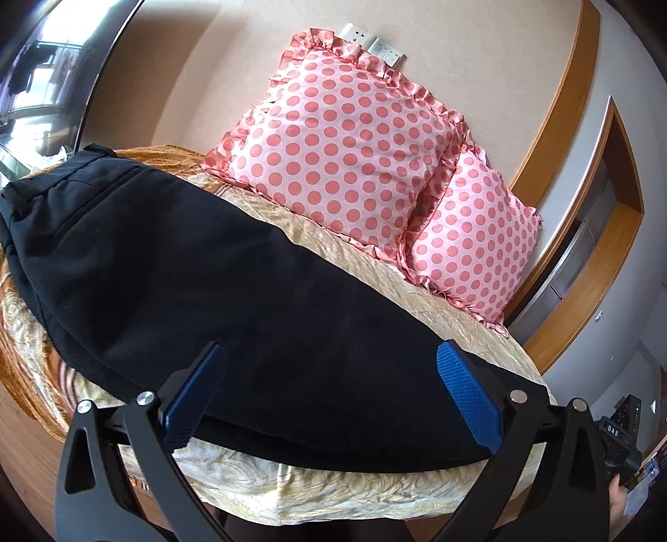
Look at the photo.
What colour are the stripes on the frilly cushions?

They have pinkish-red polka dots, not stripes.

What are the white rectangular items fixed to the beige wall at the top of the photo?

They look like electrical wall sockets or switch plates.

what depth is point (435, 175) at

23.2 inches

Who is nearer to the camera, the bed at (333, 479) or point (289, 348)?

The bed at (333, 479)

Estimate the distance that separates the bed at (333, 479) and point (497, 177).

29.0 inches

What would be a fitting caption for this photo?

Robot gripper facing dark fabric and frilly cushions

How big is the depth gap between point (536, 293) and point (476, 458)?

44.1 inches

